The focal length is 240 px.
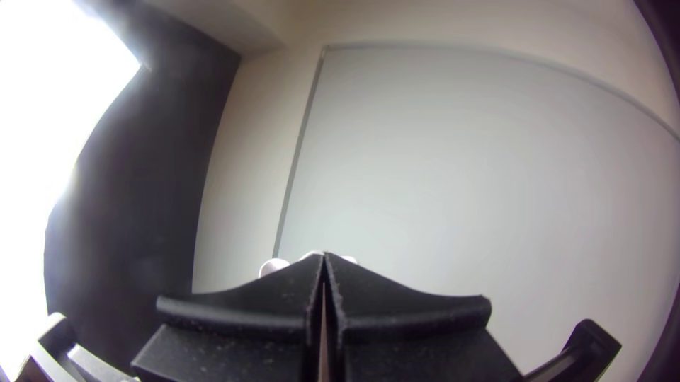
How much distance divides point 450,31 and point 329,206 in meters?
0.76

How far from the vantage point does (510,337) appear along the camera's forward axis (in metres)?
0.45

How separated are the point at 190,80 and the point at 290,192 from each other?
72.6 centimetres

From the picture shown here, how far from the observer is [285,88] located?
3.176ft

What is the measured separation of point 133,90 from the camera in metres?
0.70

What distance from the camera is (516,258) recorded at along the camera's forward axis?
48.7 centimetres

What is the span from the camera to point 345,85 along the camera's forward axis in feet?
2.69

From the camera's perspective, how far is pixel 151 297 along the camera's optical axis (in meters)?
0.94

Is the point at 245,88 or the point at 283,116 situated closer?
the point at 283,116

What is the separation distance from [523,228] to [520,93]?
0.40 meters

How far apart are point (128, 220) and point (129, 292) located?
1.183 feet

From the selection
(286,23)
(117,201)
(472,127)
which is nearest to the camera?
(472,127)

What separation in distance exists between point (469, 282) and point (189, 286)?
1.34 m

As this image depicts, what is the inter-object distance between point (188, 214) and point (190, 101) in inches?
22.07

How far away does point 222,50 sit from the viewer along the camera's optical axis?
39.73 inches

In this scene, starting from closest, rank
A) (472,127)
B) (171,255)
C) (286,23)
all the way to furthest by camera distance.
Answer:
(472,127)
(286,23)
(171,255)

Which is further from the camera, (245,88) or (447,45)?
(245,88)

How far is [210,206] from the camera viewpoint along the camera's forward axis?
45.29 inches

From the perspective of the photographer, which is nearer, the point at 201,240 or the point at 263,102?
the point at 263,102

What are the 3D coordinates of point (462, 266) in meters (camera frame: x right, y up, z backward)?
(0.381, -0.192, -0.567)

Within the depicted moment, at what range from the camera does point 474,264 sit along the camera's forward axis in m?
0.55

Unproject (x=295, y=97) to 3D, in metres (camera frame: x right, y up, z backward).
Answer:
(-0.113, 0.398, -0.934)

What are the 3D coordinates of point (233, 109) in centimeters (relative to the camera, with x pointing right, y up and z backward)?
(-45.6, 44.2, -113.4)
